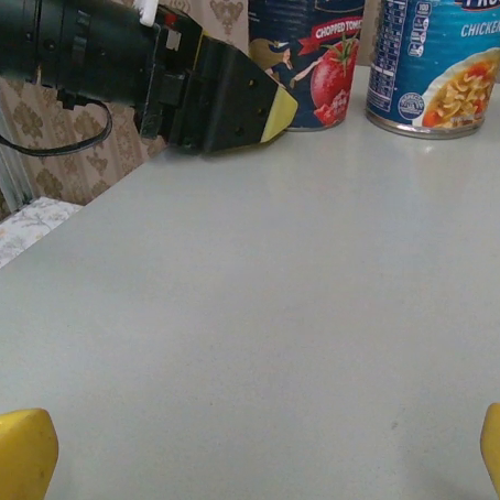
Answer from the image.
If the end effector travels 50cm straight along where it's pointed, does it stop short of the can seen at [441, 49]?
no
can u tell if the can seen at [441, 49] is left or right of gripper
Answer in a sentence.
To line up with the can seen at [441, 49], the gripper must shift right.
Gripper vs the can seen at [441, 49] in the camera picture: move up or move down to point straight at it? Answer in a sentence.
Aiming the end effector at the can seen at [441, 49] requires, in the camera image, a move up.
